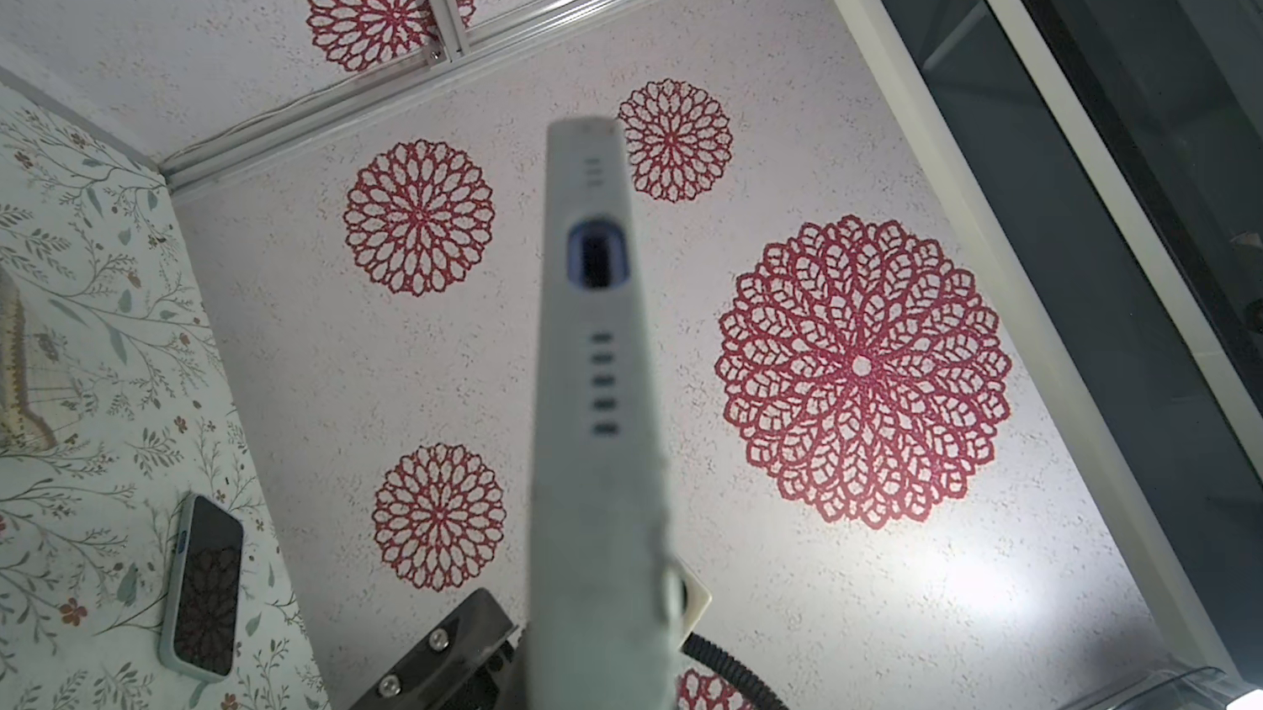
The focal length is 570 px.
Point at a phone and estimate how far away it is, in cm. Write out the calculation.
Location: (204, 584)
Edge pixels: (193, 676), (215, 503)
Span in pixels = sqrt((215 - 193)**2 + (676 - 503)**2) = 174 px
True span ~ 14.6 cm
Distance from the camera = focal length * true span / span in pixels = 570 * 14.6 / 174 = 47.8 cm
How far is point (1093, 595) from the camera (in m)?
0.70
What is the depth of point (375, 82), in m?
0.75
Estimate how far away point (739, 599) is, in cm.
70.6
